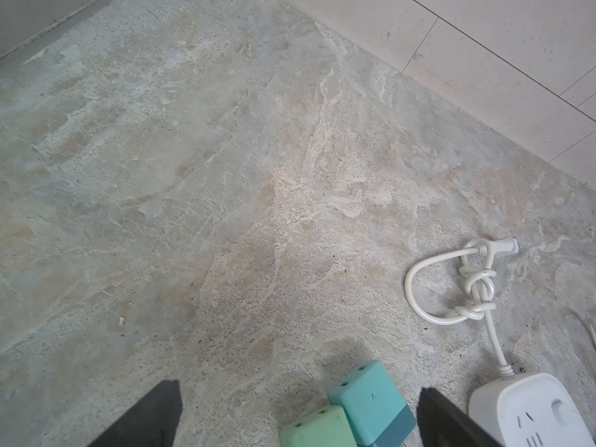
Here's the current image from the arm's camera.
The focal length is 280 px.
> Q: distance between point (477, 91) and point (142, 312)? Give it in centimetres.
Around 57.5 cm, point to point.
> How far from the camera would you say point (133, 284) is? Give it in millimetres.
About 185 mm.
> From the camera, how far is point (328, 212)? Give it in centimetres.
27.0 cm from the camera.
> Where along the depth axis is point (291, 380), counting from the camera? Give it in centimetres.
The camera is 18.9 cm from point (291, 380).
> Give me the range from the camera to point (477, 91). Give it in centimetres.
Roughly 48.1 cm from the viewpoint.
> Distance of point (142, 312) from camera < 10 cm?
No
